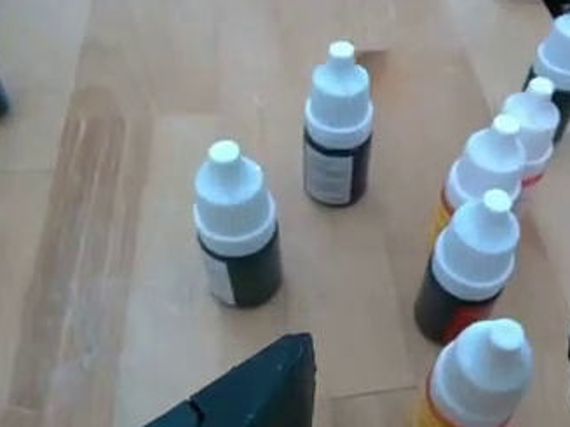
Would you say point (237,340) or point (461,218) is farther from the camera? Point (237,340).
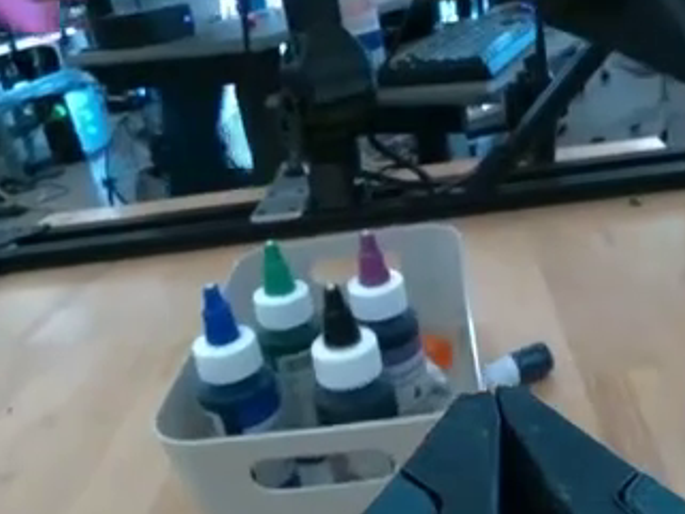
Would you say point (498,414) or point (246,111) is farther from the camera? Point (246,111).
